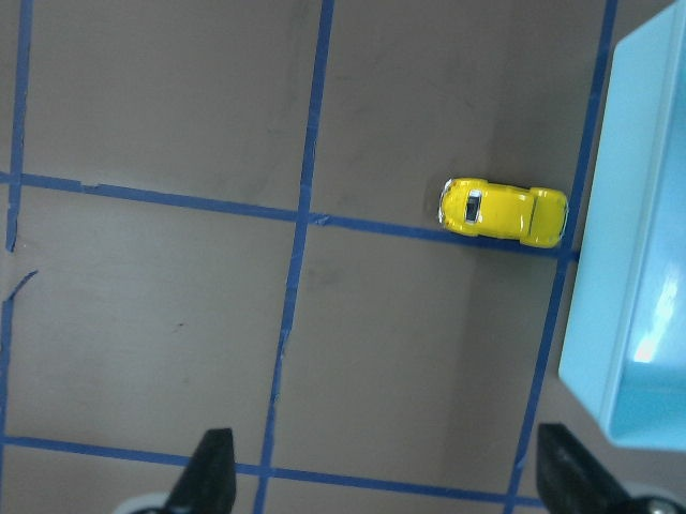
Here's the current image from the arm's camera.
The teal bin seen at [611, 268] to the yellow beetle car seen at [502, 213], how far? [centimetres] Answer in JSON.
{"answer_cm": 9.3}
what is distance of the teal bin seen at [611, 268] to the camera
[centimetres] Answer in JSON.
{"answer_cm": 38.8}
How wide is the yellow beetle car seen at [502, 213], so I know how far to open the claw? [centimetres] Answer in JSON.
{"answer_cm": 4.4}
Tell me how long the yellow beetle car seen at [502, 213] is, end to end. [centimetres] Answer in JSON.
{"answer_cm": 10.8}
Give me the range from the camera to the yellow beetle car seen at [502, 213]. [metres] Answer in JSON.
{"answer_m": 0.408}
